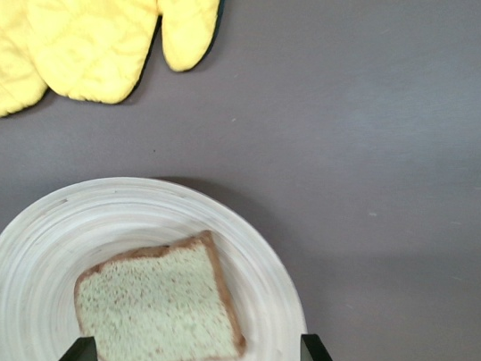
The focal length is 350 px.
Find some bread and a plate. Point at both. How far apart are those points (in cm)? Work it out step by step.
Bread: pixel (154, 306), depth ≈ 30.3 cm
Plate: pixel (91, 221), depth ≈ 29.5 cm
Gap across the image ≈ 9.1 cm
Depth gap = 30.3 - 29.5 = 0.8 cm
Straight-line distance = √(gap across the image² + depth gap²) = √(9.1² + 0.8²) = 9.1 cm
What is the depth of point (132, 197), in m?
0.282
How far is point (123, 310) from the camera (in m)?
0.307
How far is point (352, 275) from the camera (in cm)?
31.1
